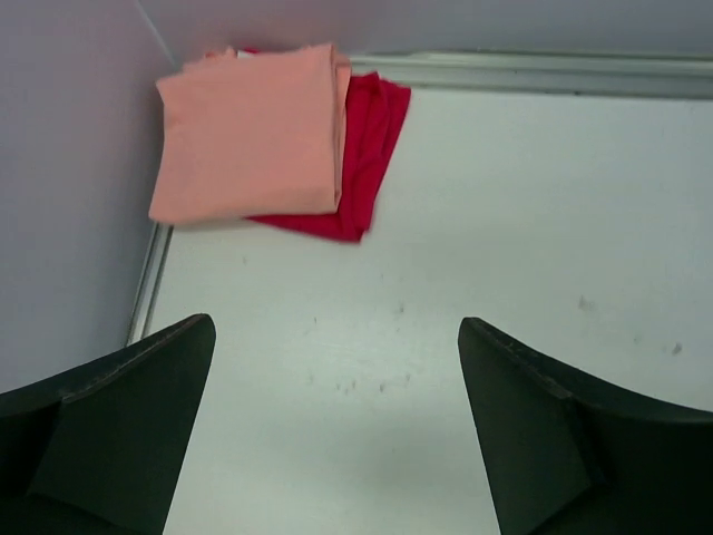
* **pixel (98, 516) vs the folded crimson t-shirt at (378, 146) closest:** Pixel (98, 516)
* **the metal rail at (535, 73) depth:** 54.6 centimeters
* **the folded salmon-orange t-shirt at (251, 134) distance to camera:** 50.7 centimeters
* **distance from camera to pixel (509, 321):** 46.7 centimeters
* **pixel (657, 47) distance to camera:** 48.8 centimeters
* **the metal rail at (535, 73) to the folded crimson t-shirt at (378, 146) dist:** 22.8 centimeters
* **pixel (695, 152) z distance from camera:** 49.4 centimeters
